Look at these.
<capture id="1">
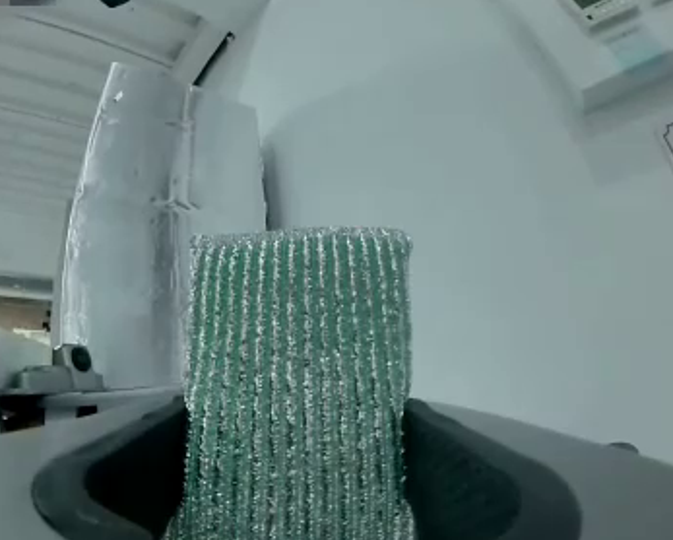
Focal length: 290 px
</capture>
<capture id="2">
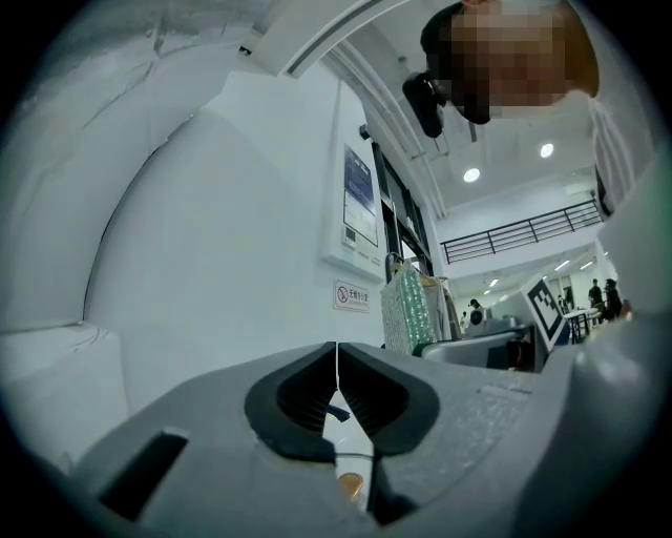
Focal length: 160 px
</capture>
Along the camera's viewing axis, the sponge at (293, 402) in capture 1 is 7.8 cm out.
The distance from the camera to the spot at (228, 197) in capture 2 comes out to 35.5 cm.
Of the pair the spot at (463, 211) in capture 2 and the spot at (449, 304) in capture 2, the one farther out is the spot at (463, 211) in capture 2.
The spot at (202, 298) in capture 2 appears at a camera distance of 27.7 cm.
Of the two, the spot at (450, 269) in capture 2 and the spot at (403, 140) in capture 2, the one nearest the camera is the spot at (403, 140) in capture 2.
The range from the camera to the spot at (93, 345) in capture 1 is 30.3 cm.
